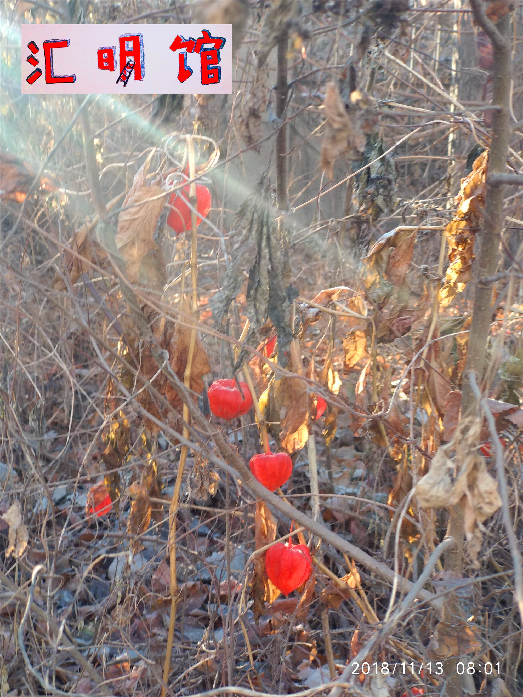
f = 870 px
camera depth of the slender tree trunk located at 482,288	0.762 meters
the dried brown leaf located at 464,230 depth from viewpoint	0.853 meters
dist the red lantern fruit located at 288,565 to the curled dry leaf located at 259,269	0.289 meters
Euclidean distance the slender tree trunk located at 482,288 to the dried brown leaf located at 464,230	0.110 meters
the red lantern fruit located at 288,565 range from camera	0.852 meters
